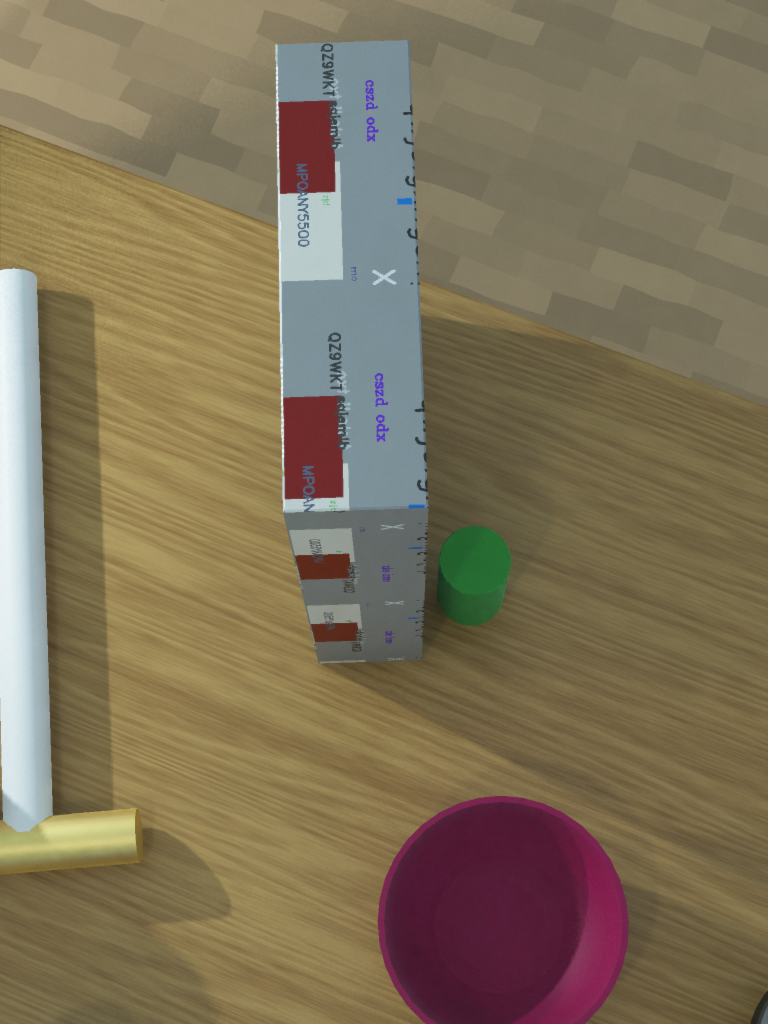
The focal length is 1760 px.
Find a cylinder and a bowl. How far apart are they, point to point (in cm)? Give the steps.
Cylinder: pixel (472, 575), depth ≈ 85.7 cm
Bowl: pixel (503, 917), depth ≈ 87.3 cm
Offset across the image ≈ 17.1 cm
Depth offset = 87.3 − 85.7 = 1.6 cm
Straight-line distance = √(offset across the image² + depth offset²) = √(17.1² + 1.6²) = 17.2 cm
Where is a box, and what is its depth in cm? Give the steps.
Location: (352, 347)
Edge pixels: (280, 354), (421, 349)
Apparent size = √((421 − 280)² + (354 − 349)²) = 141 px
Actual size ≈ 5.3 cm
Depth = focal length × actual size / apparent size = 1760 × 5.3 / 141 = 66.2 cm
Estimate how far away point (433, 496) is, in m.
0.939
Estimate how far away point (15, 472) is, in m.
0.919
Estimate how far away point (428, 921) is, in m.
0.869
